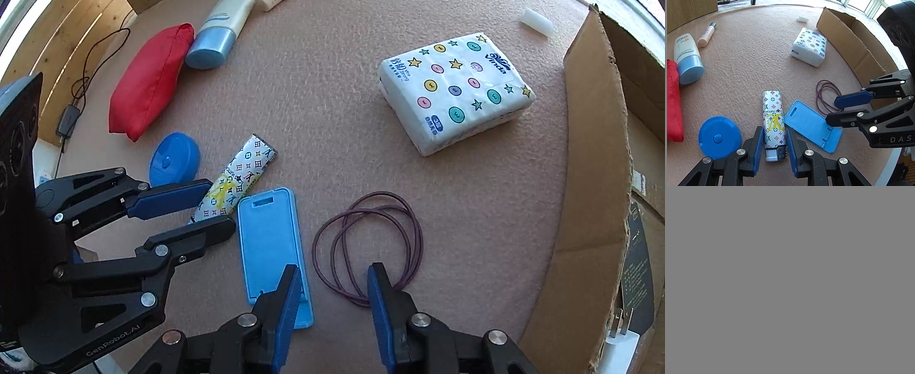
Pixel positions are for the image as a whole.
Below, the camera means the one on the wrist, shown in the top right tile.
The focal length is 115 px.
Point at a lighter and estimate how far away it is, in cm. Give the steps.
Position in the image: (773, 120)
Edge pixels: (763, 126), (784, 125)
Size in pixels = √((784 − 763)² + (126 − 125)²) = 21 px
Real size ≈ 2.2 cm
Depth = focal length × real size / size in pixels = 115 × 2.2 / 21 = 12.0 cm
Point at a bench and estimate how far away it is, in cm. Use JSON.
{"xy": [746, 70], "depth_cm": 15.9}
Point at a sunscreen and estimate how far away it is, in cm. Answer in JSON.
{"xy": [688, 59], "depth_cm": 12.2}
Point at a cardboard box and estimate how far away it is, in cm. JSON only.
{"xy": [855, 40], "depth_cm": 15.7}
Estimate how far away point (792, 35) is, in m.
0.212
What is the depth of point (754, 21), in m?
0.220
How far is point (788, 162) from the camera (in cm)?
11.7
